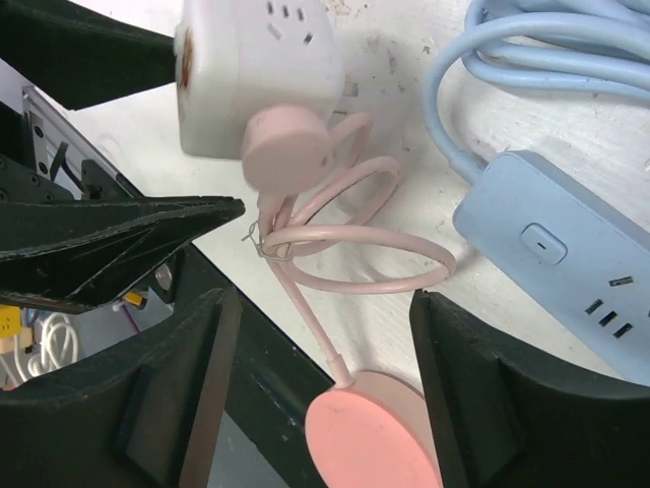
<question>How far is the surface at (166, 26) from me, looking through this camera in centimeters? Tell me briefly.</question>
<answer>That's 35.3 cm.</answer>
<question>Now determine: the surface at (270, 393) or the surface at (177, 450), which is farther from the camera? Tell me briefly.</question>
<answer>the surface at (270, 393)</answer>
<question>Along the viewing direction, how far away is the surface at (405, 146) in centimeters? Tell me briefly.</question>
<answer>It's 23.6 cm away.</answer>
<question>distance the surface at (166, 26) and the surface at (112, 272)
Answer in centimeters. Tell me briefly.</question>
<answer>Close to 25.6 cm.</answer>
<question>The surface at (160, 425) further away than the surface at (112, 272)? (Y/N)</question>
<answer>N.</answer>
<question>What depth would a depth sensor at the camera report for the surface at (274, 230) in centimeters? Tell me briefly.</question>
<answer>Close to 18.8 cm.</answer>
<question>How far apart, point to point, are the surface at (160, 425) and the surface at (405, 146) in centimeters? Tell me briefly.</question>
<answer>Straight line: 19.0 cm.</answer>
